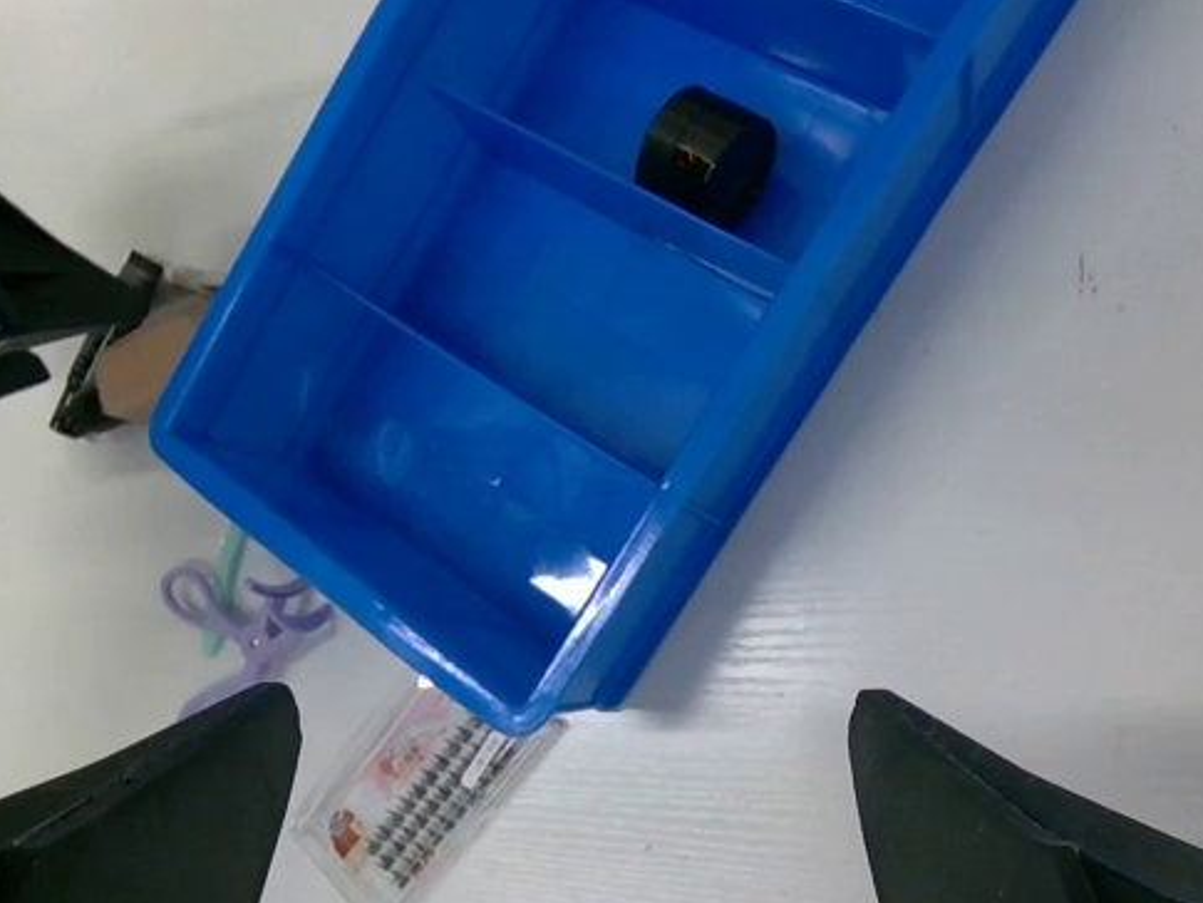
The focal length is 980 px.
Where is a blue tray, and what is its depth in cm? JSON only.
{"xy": [417, 418], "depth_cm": 41.8}
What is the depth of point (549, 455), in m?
0.394
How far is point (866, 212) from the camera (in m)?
0.279
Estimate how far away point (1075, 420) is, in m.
0.333
